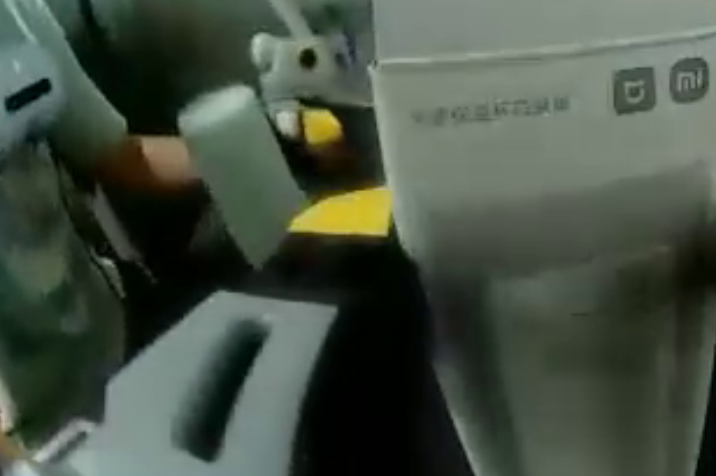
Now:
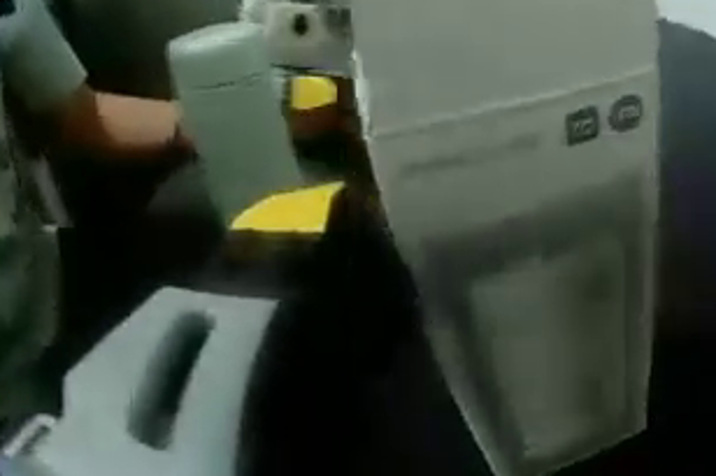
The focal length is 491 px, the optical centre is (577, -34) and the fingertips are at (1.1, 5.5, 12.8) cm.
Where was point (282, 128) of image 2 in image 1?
[292, 179]
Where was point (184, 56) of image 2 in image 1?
[195, 130]
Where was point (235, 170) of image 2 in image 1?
[256, 221]
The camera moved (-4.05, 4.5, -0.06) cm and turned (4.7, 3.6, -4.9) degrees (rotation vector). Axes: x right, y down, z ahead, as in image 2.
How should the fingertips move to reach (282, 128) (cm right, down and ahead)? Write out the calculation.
Match in image 1: (292, 179)
Lens distortion: too large to triangulate
Depth by eye ≈ 22.2 cm
Right of the camera ≈ -16.1 cm
Down from the camera ≈ 8.9 cm
Offset = (right, down, depth) - fingertips = (-16.1, 8.9, 22.2) - (1.1, 5.5, 12.8) = (-17.2, 3.4, 9.4) cm
Is that point where the fingertips would close? no
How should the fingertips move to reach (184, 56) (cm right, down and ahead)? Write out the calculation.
Match in image 1: (195, 130)
Lens distortion: too large to triangulate
Depth by eye ≈ 18.3 cm
Right of the camera ≈ -19.5 cm
Down from the camera ≈ 4.5 cm
Offset = (right, down, depth) - fingertips = (-19.5, 4.5, 18.3) - (1.1, 5.5, 12.8) = (-20.6, -1.0, 5.5) cm
Is that point where the fingertips would close? no
